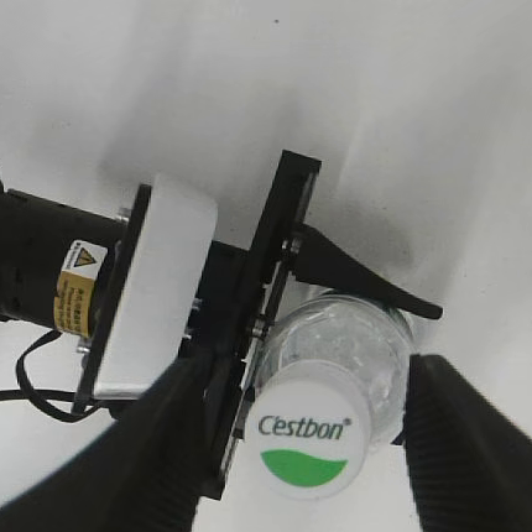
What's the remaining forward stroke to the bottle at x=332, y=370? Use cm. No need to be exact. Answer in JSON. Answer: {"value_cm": 3}
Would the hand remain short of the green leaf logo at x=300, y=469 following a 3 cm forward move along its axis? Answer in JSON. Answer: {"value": false}
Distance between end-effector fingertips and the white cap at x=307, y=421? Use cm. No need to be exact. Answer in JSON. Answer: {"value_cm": 3}
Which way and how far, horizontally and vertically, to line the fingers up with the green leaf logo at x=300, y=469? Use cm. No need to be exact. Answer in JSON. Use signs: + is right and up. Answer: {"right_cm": 0, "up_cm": -3}
